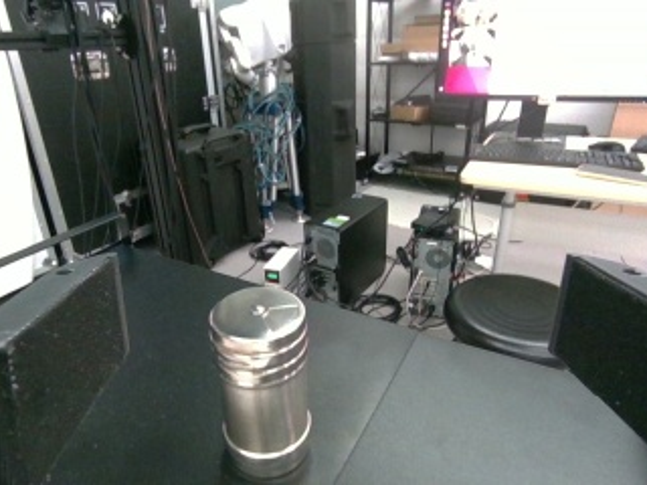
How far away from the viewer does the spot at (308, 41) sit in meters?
2.21 metres

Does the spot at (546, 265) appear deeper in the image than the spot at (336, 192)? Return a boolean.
False

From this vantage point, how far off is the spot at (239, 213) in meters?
2.14 metres

